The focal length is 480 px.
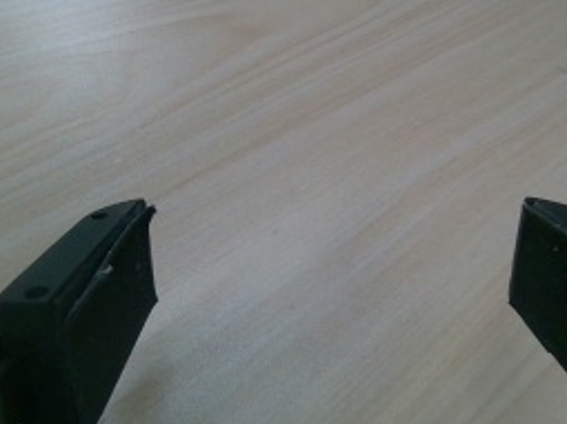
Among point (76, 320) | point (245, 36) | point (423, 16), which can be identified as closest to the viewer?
point (76, 320)

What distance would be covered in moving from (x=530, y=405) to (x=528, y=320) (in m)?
0.058

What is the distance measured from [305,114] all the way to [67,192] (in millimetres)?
89

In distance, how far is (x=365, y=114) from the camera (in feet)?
0.621

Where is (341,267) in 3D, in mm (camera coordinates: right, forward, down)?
(18, 151, 17)

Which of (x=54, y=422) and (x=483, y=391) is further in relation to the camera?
(x=483, y=391)

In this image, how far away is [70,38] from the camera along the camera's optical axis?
0.600ft

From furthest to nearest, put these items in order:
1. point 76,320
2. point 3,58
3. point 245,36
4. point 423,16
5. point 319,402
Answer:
point 423,16
point 245,36
point 3,58
point 319,402
point 76,320

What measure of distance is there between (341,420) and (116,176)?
9.9 cm

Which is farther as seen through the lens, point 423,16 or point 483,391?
point 423,16

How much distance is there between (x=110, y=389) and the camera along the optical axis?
0.258 ft

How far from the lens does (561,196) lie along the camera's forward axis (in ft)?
0.604

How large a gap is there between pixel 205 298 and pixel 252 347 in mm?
19

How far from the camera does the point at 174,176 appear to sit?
15.8cm

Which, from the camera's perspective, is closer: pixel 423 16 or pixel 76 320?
pixel 76 320

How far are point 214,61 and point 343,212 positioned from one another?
8.2cm

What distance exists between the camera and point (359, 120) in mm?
187

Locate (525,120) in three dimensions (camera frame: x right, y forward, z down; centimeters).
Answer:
(10.4, 20.4, -3.9)

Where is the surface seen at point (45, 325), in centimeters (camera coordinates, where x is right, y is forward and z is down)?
(-3.1, 6.3, 1.5)

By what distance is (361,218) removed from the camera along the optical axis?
6.38 inches

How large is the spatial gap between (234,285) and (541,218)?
8.4 cm

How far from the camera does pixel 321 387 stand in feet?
0.428

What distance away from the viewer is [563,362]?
0.087 m
